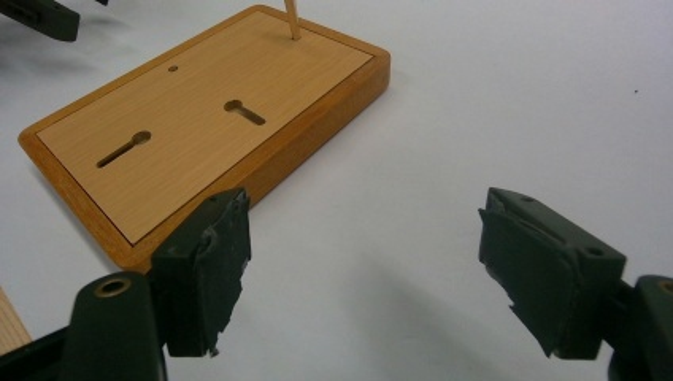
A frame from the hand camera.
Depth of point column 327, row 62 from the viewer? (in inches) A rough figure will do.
8
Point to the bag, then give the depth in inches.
Not found.
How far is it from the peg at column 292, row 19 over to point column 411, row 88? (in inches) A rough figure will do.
3
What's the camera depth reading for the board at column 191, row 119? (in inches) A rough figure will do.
7
